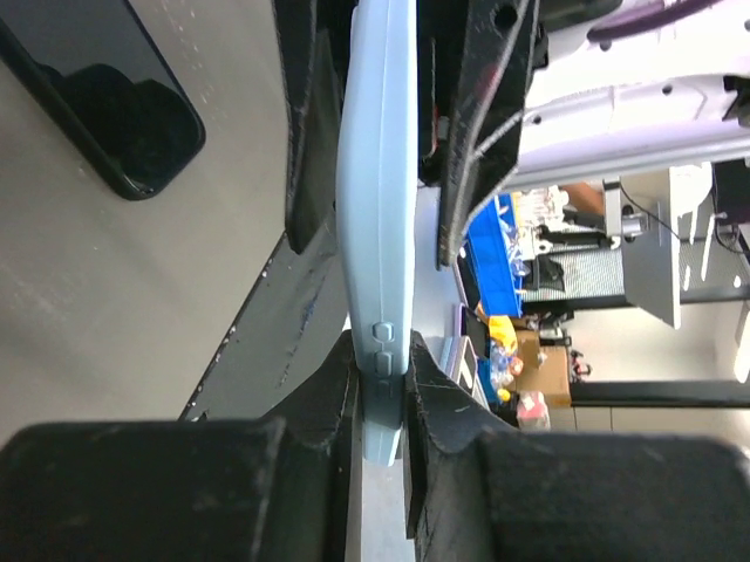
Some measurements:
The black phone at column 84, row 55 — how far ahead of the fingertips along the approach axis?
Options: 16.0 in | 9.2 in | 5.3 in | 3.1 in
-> 5.3 in
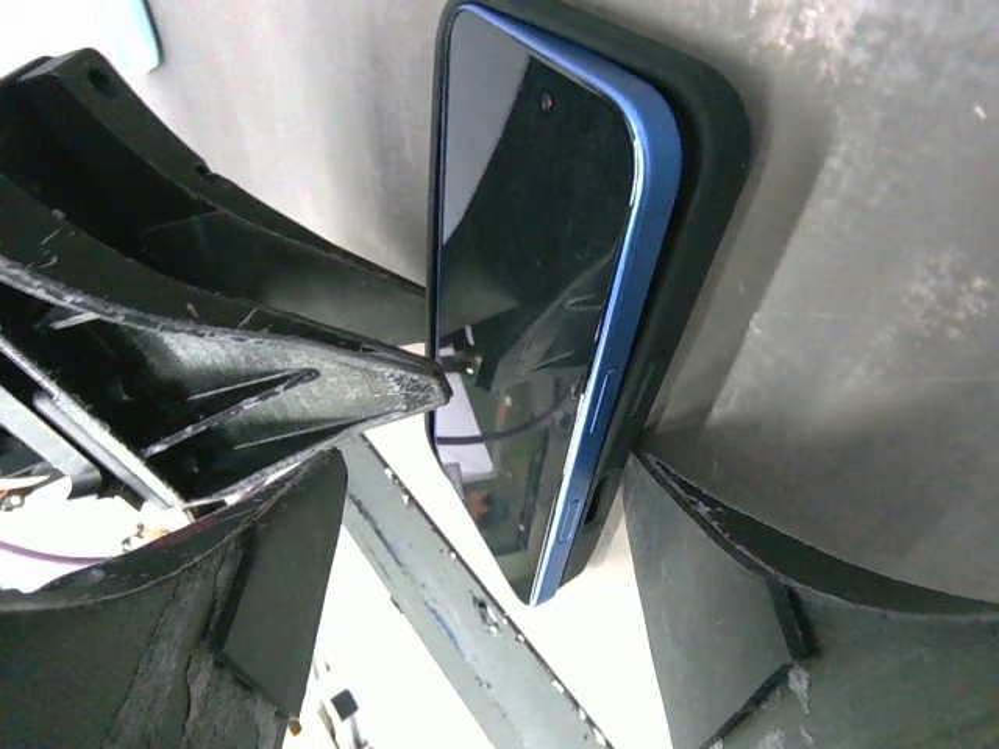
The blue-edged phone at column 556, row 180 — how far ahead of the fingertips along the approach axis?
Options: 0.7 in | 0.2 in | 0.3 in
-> 0.7 in
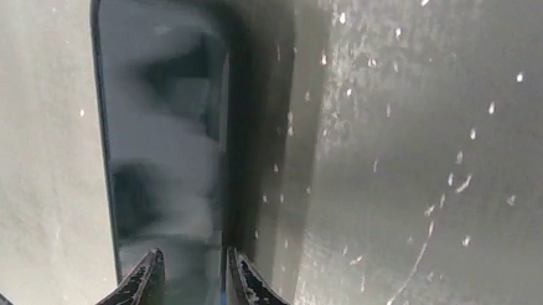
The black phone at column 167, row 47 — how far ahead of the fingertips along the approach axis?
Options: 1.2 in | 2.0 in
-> 2.0 in
